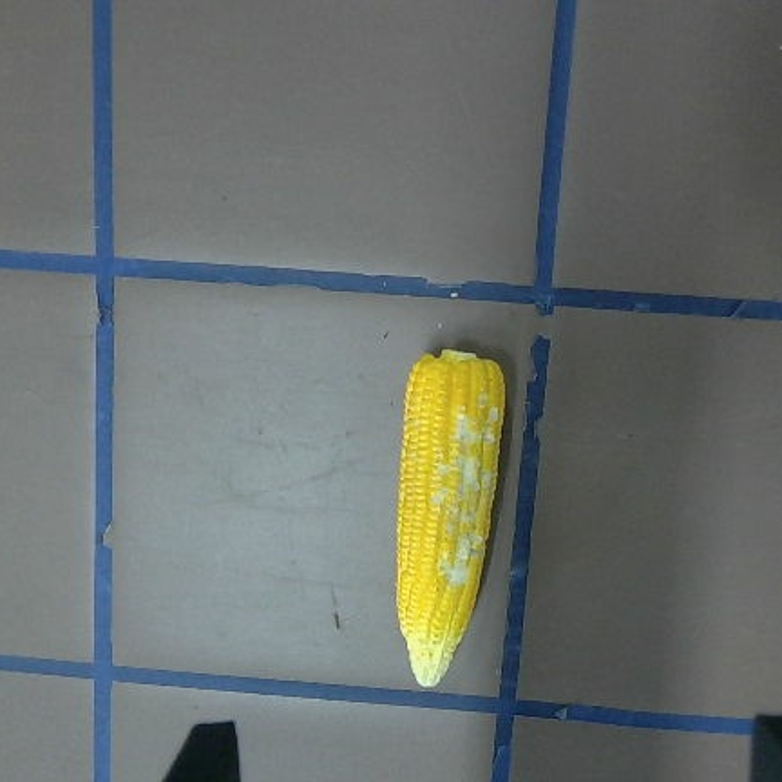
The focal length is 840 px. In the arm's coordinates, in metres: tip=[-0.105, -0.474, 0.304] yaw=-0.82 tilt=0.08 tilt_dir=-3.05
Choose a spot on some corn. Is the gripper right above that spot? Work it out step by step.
Corn: at (451, 420)
Where the gripper would land: (473, 460)
Offset right in the image: about -0.011 m
Offset up in the image: about 0.021 m
Image right, in the arm's axes = (cos(yaw), sin(yaw)) = (cos(-0.82), sin(-0.82)) = (0.682, -0.731)
Image up, in the arm's axes = (-sin(yaw), cos(yaw)) = (0.731, 0.682)
Move = offset right * image right + offset up * image up = -0.011 * (0.682, -0.731) + 0.021 * (0.731, 0.682) = (0.008, 0.022) m
Target = tip + move = (-0.105, -0.474) + (0.008, 0.022) = (-0.097, -0.452) m
Distance to move = sqrt(0.008^2 + 0.022^2) = 0.023 m
Lined up (within 0.02 m)? 0.023 >= 0.02, so no
